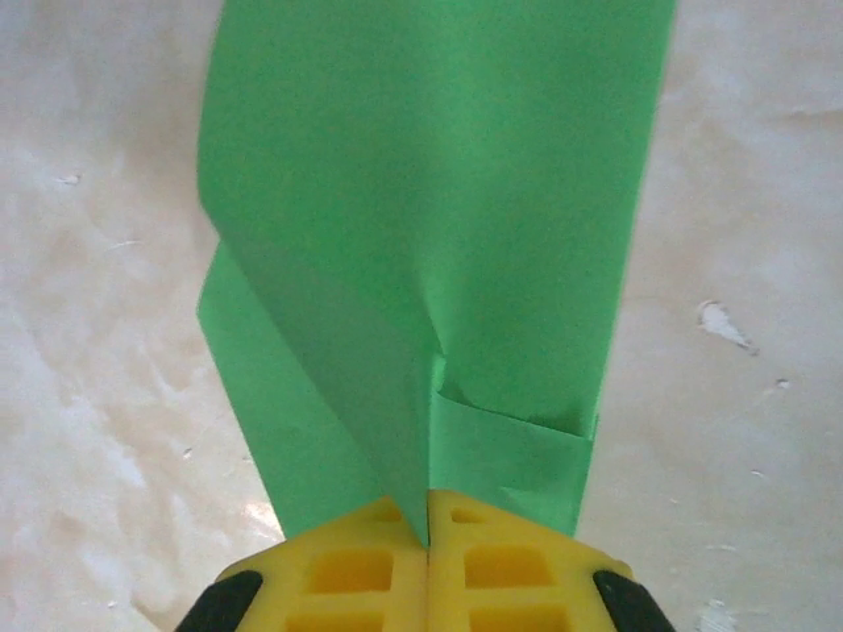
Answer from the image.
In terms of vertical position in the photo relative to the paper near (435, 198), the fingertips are further down.
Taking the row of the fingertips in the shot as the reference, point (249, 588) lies below it.
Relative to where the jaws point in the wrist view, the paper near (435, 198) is 5 cm up.
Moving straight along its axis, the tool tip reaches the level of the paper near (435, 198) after 5 cm.
